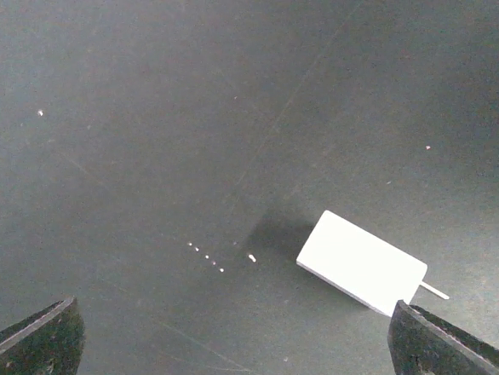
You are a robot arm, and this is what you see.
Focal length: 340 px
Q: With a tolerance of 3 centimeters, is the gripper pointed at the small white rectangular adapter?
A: No
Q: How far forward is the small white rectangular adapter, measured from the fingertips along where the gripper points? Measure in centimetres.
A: Estimated 5.5 centimeters.
